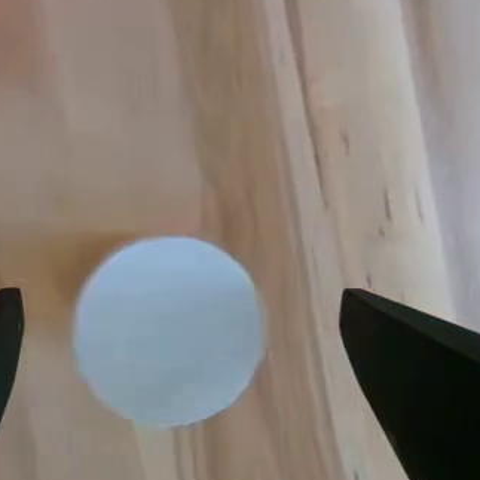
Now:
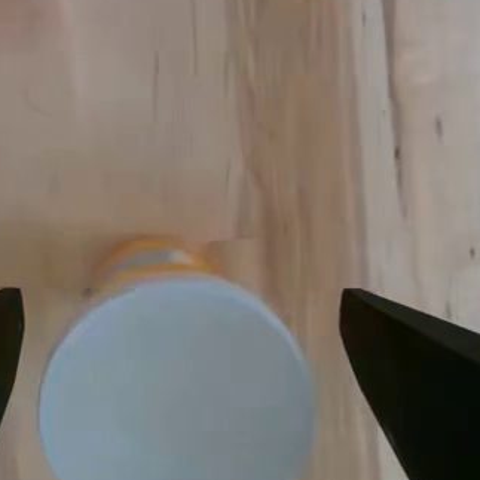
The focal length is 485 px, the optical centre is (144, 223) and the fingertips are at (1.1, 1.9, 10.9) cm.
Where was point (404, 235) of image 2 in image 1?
[328, 220]
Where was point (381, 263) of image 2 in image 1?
[312, 242]
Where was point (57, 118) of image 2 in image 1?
[55, 144]
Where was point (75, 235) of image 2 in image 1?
[72, 235]
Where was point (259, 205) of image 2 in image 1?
[216, 203]
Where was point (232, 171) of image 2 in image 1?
[193, 179]
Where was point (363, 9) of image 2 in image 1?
[280, 54]
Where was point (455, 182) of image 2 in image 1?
[362, 178]
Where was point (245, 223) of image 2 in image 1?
[207, 217]
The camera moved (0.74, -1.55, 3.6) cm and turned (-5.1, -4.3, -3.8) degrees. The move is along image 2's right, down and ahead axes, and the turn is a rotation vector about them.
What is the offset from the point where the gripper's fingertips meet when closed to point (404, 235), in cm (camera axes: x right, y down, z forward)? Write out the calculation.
Match in image 1: (328, 220)
Lens distortion: small
Corrected for the turn = (328, 220) rotated by (5.1, 4.3, 3.8) degrees = (373, 190)
Parallax in y = 190 - 235 = -45 px
Pixels from centre = 190 - 223 = -33 px
Depth = (focal length · move down - pixels from centre · move ahead) / parallax = (485 · (-1.55) - (-33) · 3.6) / (-45) = (-751.75 - (-118.8)) / (-45) = -632.95 / (-45) = 14.1 cm
Right of the camera = (x - centre x) · depth / focal length = (404 - 144) · 14.1 / 485 = 7.6 cm
Down from the camera = (y - centre y) · depth / focal length = (235 - 223) · 14.1 / 485 = 0.3 cm
From the fingertips = (right, down, depth) - fingertips = (7.6, 0.3, 14.1) - (1.1, 1.9, 10.9) = (6.5, -1.6, 3.2) cm
Would the fingertips close on that exact spot? no
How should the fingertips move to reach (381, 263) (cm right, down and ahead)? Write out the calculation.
Match in image 1: (312, 242)
Lens distortion: small
Corrected for the turn = (312, 242) rotated by (5.1, 4.3, 3.8) degrees = (354, 211)
Parallax in y = 211 - 263 = -52 px
Pixels from centre = 211 - 223 = -12 px
Depth = (focal length · move down - pixels from centre · move ahead) / parallax = (485 · (-1.55) - (-12) · 3.6) / (-52) = (-751.75 - (-43.2)) / (-52) = -708.55 / (-52) = 13.6 cm
Right of the camera = (x - centre x) · depth / focal length = (381 - 144) · 13.6 / 485 = 6.6 cm
Down from the camera = (y - centre y) · depth / focal length = (263 - 223) · 13.6 / 485 = 1.1 cm
From the fingertips = (right, down, depth) - fingertips = (6.6, 1.1, 13.6) - (1.1, 1.9, 10.9) = (5.5, -0.8, 2.7) cm
Would the fingertips close on that exact spot? no
